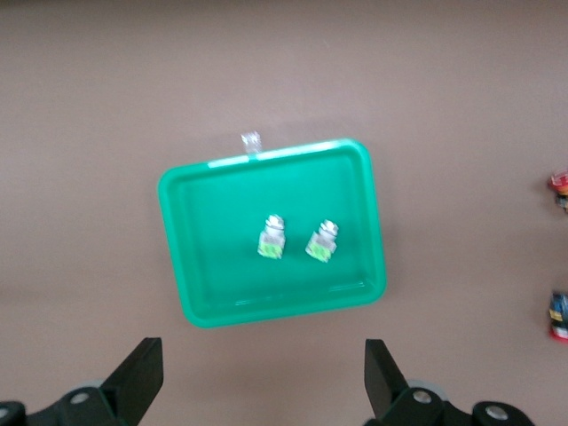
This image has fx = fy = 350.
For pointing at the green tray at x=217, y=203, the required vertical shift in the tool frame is up.
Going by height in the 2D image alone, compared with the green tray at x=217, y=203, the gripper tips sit lower.
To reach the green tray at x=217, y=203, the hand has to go left.
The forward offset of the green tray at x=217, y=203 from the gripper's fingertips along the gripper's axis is 403 mm.
